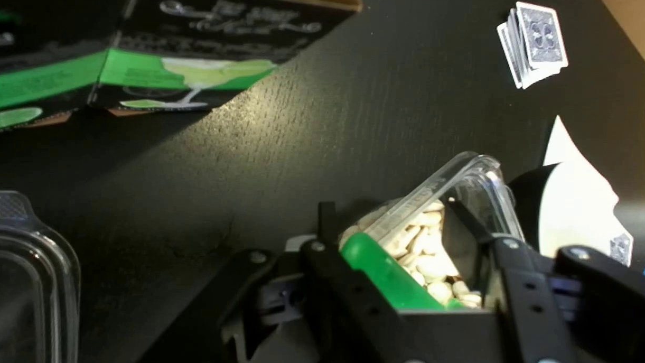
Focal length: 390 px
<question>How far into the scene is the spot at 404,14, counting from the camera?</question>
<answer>11.6 in.</answer>
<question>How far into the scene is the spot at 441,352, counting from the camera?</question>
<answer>3.2 in.</answer>
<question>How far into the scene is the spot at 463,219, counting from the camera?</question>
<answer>5.8 in.</answer>
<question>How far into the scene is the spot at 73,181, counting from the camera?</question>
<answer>6.4 in.</answer>
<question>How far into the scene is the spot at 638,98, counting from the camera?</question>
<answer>23.5 in.</answer>
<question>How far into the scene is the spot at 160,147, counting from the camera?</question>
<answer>7.2 in.</answer>
